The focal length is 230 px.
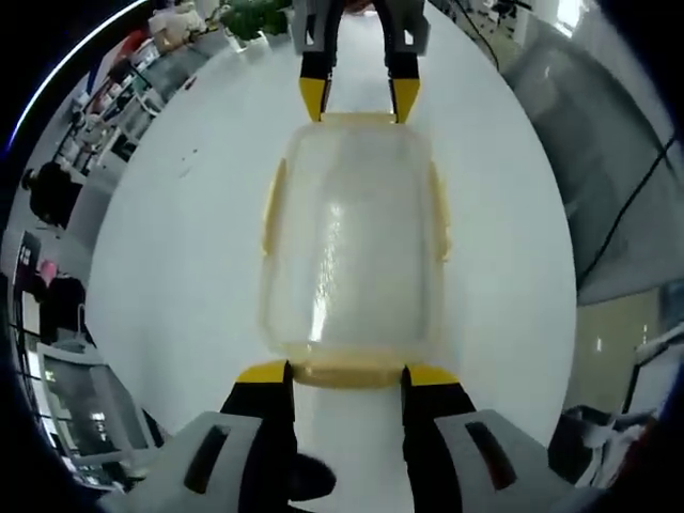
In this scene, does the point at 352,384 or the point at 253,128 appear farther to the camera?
the point at 253,128

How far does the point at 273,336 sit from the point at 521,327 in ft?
0.786

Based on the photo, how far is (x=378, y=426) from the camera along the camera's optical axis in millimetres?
162

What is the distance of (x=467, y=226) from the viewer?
19.7 centimetres

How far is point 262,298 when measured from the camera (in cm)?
21.7

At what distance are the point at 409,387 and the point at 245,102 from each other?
1.693 ft

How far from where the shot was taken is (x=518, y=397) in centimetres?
13.9

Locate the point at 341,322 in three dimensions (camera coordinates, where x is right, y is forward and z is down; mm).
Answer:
(-5, 187, 55)

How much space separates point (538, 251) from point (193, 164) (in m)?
0.530

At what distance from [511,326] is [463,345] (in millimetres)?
52

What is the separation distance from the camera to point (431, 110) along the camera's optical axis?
0.247 metres

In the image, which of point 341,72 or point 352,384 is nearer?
point 352,384

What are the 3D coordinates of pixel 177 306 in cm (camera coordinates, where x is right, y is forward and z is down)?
(-23.2, 24.1, 6.6)

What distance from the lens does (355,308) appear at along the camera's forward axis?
0.623 ft

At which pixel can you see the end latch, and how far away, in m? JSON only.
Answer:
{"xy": [348, 374], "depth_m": 0.108}

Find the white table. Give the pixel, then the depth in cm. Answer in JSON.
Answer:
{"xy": [183, 267], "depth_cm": 25.6}

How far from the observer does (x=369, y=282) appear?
7.69 inches

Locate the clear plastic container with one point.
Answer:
(350, 241)

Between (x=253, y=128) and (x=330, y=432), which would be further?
(x=253, y=128)

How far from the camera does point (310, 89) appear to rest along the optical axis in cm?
13.7
